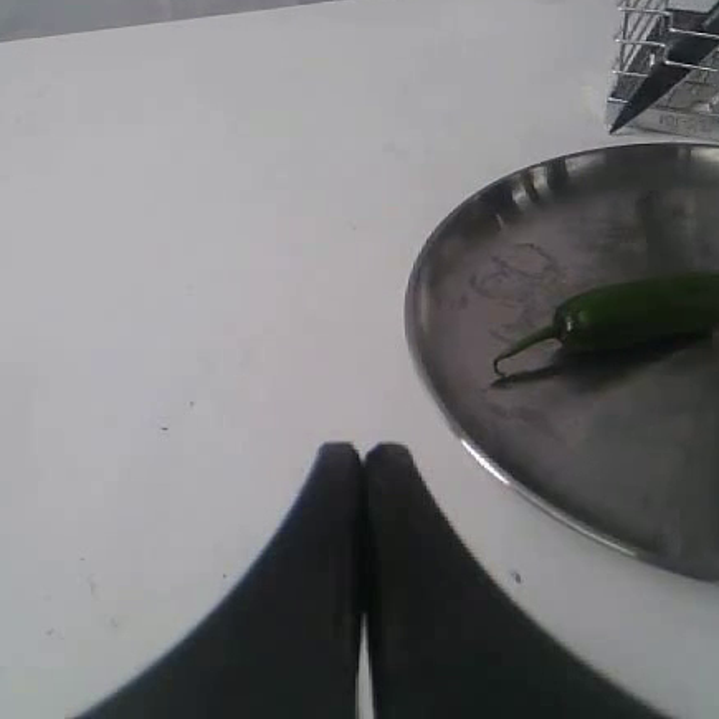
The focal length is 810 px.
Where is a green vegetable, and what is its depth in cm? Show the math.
Location: (650, 309)
Edges: (605, 286), (617, 347)
Size in the image = √((617 - 605)² + (347 - 286)²) = 62 px
Real size ≈ 2.6 cm
Distance from the camera = focal length × real size / size in the image = 810 × 2.6 / 62 = 34.0 cm
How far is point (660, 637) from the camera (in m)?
0.240
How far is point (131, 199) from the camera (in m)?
0.473
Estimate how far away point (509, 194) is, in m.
0.408
